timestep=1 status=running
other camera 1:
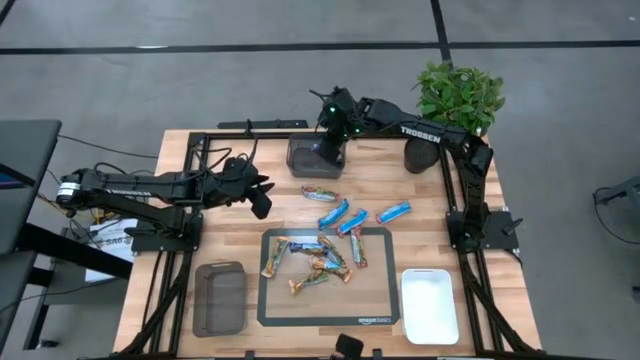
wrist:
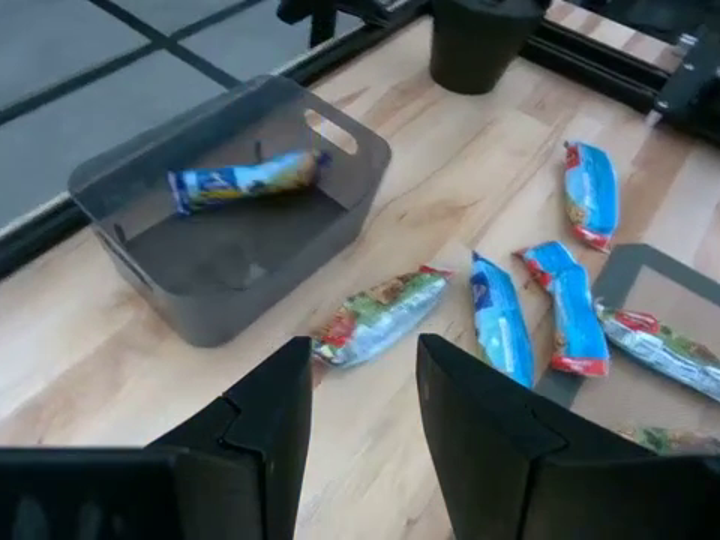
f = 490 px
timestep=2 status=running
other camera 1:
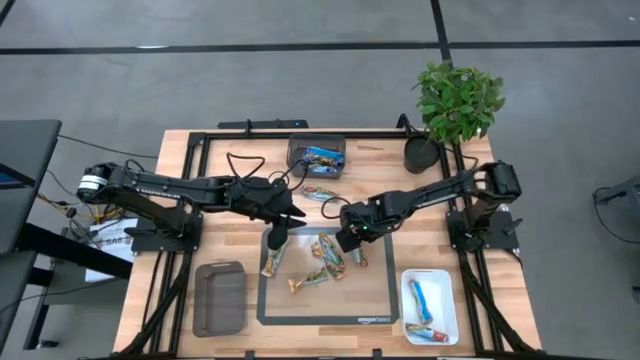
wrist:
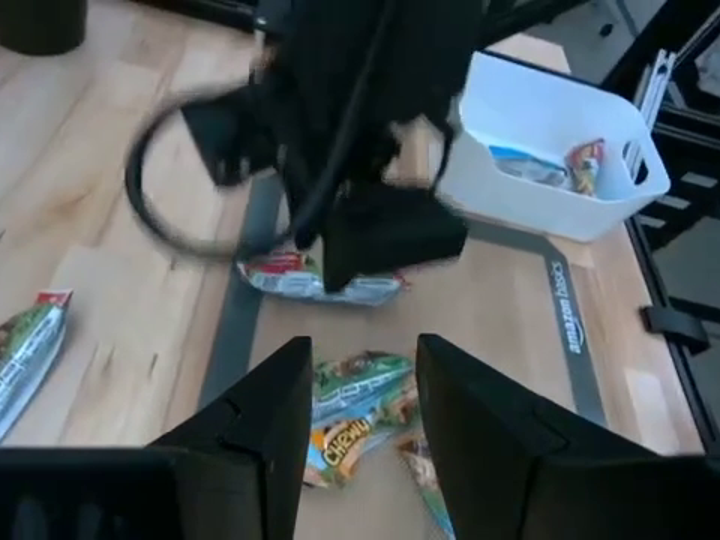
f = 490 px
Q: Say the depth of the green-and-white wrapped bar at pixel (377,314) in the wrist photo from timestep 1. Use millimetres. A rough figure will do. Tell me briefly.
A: 349 mm from the camera.
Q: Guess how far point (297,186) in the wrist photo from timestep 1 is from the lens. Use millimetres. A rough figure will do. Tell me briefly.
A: Roughly 418 mm.
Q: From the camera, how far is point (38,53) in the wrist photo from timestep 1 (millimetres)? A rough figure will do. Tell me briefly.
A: 1908 mm from the camera.
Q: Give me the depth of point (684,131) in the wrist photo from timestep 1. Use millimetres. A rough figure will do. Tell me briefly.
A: 567 mm, roughly.
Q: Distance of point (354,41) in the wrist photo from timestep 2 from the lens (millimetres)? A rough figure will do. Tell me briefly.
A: Somewhere near 160 mm.
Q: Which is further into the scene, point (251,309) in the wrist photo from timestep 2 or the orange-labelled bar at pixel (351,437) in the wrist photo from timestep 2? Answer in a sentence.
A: The farther one is point (251,309) in the wrist photo from timestep 2.
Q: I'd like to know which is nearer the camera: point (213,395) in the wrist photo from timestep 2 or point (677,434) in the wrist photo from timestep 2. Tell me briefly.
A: Point (213,395) in the wrist photo from timestep 2, I think.
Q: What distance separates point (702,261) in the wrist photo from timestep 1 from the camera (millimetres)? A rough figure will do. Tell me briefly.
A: Looks like 455 mm.
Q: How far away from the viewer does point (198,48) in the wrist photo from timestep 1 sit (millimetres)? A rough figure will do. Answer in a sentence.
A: It's 2101 mm away.
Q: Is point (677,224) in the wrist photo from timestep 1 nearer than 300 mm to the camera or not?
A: no
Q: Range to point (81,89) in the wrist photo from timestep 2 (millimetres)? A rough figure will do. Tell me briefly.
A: About 419 mm.
